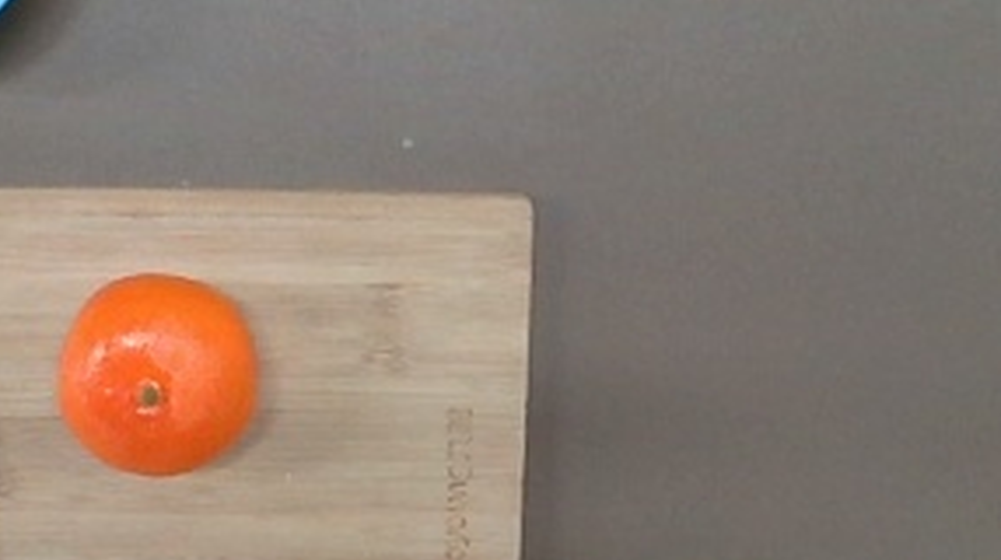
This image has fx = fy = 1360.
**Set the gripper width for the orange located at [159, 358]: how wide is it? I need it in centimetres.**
7

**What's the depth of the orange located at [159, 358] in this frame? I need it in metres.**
0.48

